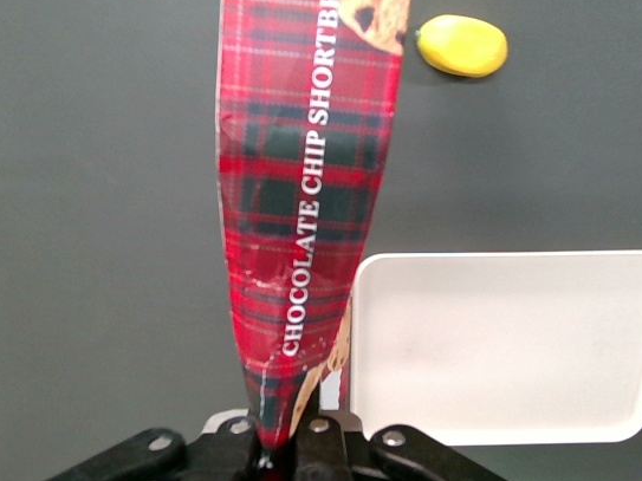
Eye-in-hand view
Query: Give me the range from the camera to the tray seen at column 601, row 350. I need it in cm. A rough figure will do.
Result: Approximately 56 centimetres.
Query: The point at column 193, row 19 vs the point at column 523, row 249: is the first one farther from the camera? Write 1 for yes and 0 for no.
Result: 0
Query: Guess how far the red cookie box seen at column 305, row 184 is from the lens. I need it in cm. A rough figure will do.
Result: Approximately 10 centimetres.
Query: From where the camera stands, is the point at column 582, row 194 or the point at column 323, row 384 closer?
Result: The point at column 323, row 384.
